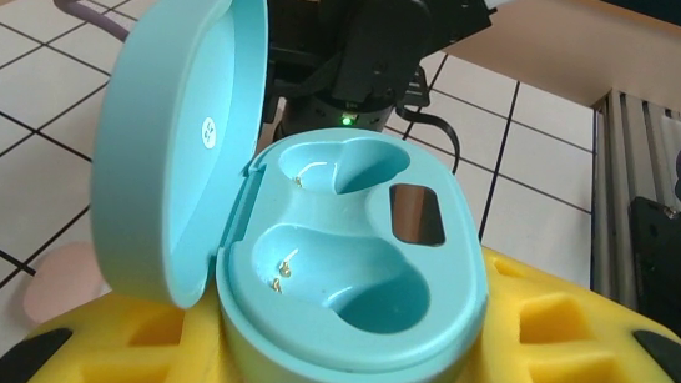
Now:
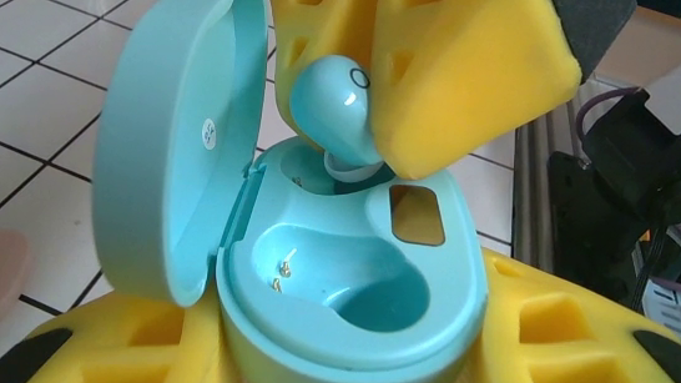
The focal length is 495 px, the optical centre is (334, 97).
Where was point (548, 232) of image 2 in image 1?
[630, 285]
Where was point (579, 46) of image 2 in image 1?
moved
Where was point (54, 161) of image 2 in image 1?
hidden
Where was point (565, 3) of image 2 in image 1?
moved
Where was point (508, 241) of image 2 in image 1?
hidden
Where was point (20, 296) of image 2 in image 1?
hidden
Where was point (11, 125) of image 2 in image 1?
[91, 138]
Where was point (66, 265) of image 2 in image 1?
hidden
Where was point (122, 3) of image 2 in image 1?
hidden
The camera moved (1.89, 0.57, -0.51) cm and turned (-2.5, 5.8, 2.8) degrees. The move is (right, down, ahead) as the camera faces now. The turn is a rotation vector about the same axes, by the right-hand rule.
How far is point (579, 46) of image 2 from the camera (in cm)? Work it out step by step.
Match in image 1: it moved, so can't triangulate
Estimated depth ≈ 8.4 cm
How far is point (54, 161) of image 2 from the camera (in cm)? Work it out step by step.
Match in image 1: hidden, so can't triangulate
Estimated depth ≈ 41.6 cm
